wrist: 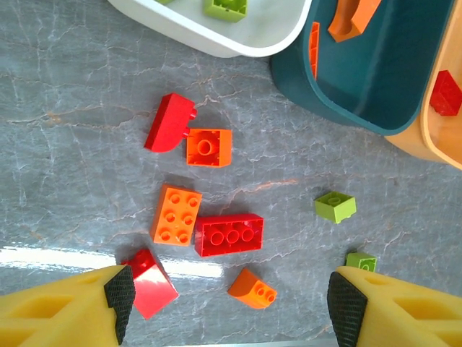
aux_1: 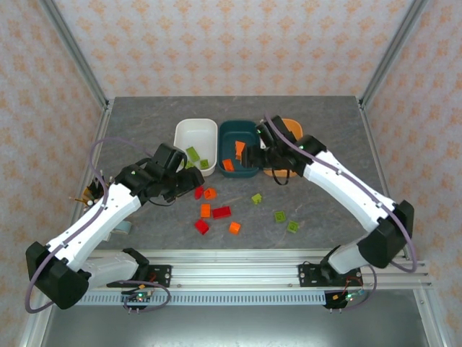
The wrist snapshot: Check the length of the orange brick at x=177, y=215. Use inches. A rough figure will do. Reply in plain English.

About 2 inches.

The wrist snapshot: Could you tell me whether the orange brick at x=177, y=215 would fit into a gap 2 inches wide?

yes

